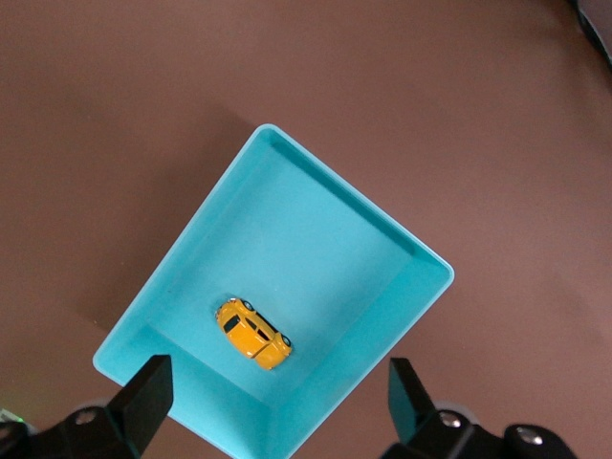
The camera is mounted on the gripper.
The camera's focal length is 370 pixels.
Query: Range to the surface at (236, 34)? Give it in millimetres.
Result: 416 mm
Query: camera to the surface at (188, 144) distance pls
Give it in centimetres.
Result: 44 cm
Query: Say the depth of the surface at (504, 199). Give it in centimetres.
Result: 45 cm
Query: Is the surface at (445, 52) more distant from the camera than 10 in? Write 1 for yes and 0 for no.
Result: 1
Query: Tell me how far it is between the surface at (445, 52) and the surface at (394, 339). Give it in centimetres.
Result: 33 cm
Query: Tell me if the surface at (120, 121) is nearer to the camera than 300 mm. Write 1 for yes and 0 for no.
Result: 0
